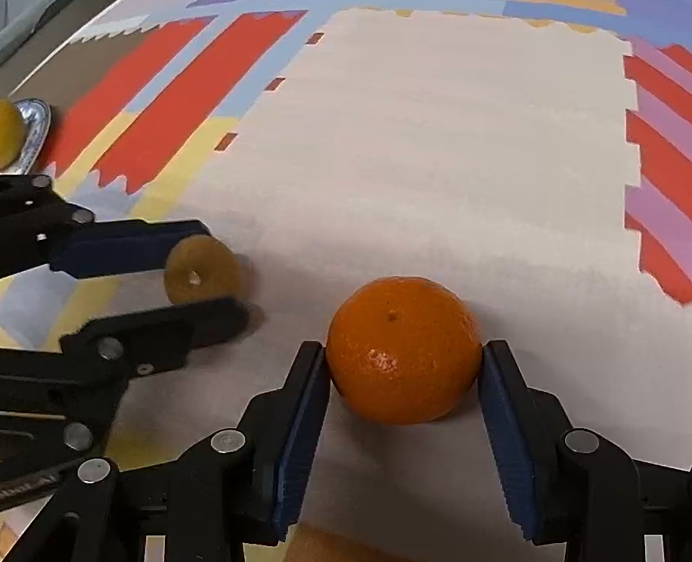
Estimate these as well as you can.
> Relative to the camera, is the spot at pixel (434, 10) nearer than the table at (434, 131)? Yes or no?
no
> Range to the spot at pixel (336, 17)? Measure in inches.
10.8
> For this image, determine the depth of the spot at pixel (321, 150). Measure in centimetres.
20.1
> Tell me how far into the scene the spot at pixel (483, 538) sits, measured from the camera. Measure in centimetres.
10.8
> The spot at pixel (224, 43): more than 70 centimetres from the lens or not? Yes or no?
no
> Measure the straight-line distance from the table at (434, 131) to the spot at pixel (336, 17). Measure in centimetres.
14.2
